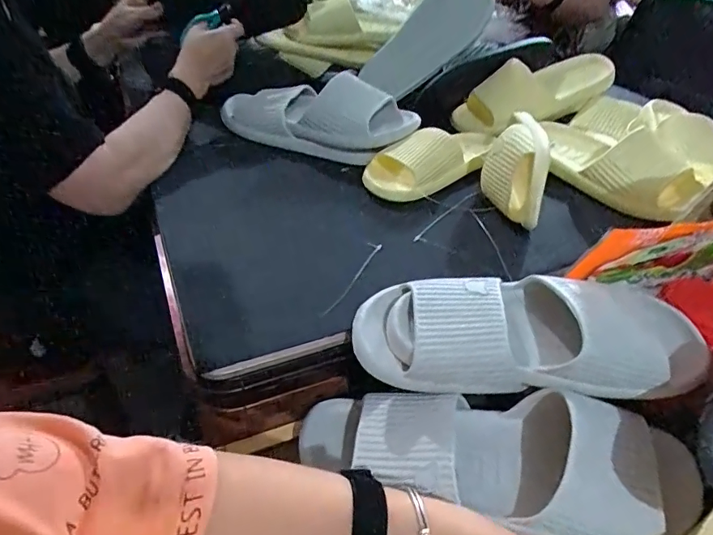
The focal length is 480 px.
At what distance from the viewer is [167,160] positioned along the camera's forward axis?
24.86 inches

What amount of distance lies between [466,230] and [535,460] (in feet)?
0.913

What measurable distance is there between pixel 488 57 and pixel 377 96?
0.752 feet

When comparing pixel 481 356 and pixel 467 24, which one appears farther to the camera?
pixel 467 24

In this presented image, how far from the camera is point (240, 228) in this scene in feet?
1.917

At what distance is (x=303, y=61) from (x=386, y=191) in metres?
0.412

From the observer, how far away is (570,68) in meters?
0.784

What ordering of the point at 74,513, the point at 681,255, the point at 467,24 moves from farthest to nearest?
1. the point at 467,24
2. the point at 681,255
3. the point at 74,513

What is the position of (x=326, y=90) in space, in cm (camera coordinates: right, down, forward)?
(-4.2, -25.0, 67.5)

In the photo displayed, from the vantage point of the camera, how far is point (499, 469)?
15.27 inches

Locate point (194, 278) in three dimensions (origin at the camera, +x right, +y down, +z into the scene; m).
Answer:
(-0.193, 0.013, 0.568)

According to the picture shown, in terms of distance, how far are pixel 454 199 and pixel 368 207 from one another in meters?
0.114

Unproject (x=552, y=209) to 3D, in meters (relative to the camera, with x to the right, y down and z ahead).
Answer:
(0.243, -0.072, 0.594)

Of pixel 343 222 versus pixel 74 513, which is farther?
pixel 343 222

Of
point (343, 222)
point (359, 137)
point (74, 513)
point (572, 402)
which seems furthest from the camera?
point (359, 137)

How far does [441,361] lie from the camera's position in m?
0.398

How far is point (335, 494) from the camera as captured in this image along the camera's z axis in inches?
10.82

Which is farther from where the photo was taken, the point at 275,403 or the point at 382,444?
the point at 275,403

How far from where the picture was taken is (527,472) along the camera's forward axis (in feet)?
1.256

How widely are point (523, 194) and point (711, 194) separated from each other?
18.1cm

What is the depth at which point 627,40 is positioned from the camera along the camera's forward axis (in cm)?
128.9

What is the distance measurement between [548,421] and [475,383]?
0.064 meters

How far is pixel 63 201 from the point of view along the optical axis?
0.580 metres
